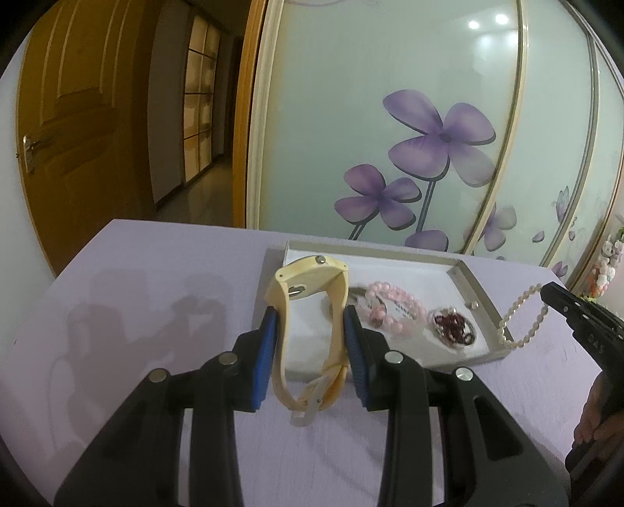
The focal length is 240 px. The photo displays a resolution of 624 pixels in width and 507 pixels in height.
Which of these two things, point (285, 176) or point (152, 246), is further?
point (285, 176)

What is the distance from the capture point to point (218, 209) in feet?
6.80

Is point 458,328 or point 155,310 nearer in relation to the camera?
point 155,310

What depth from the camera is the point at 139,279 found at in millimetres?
254

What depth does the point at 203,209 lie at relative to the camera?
2032 millimetres

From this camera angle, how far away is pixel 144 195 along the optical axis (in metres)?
1.39

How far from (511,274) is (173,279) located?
635mm

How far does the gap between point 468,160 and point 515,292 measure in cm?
48.2

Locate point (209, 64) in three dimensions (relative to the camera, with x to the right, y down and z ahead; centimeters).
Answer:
(-122.8, -228.9, 200.8)

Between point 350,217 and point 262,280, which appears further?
point 350,217

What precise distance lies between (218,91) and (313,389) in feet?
11.72

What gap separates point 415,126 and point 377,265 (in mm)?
484

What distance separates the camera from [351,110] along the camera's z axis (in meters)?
0.55

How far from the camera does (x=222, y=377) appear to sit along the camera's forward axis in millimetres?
67

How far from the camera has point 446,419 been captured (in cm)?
5.5

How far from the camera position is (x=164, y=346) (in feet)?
0.63

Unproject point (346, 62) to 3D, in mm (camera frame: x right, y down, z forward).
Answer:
(92, -494, 467)

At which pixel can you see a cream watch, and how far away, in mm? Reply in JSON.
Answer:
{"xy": [312, 308], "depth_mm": 265}
